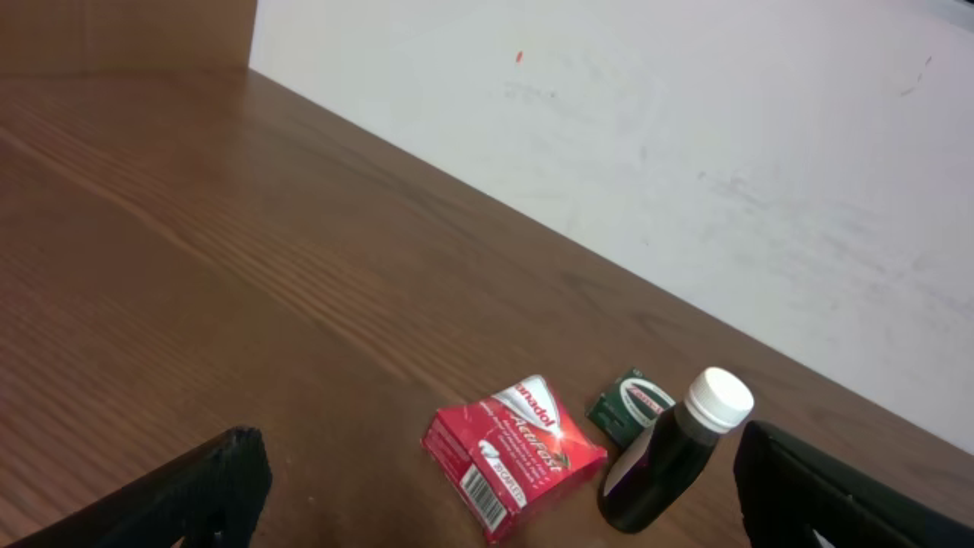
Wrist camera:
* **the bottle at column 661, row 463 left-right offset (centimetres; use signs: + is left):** -9.5
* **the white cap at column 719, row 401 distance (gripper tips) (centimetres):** 20.3
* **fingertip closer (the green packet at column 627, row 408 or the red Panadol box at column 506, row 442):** red Panadol box
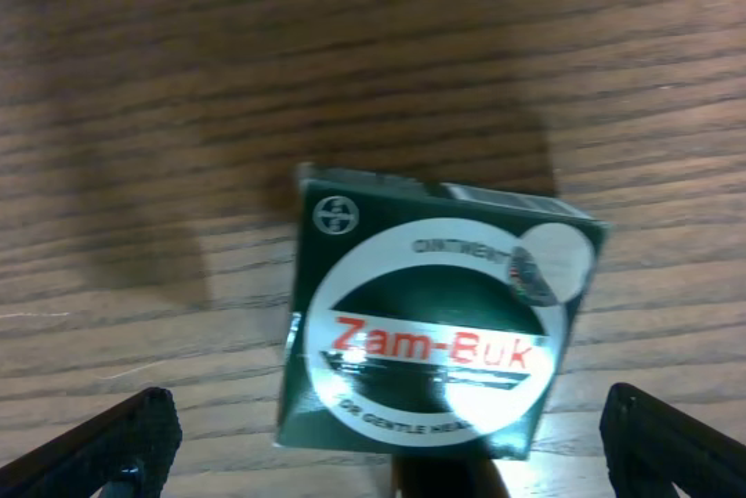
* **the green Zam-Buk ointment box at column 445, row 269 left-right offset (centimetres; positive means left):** -1.4
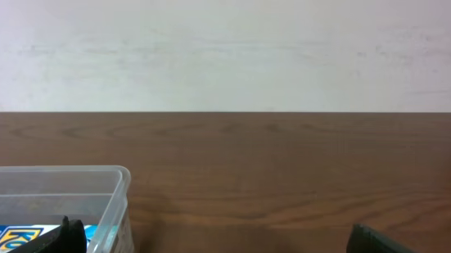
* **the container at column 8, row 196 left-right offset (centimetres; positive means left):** +21.8
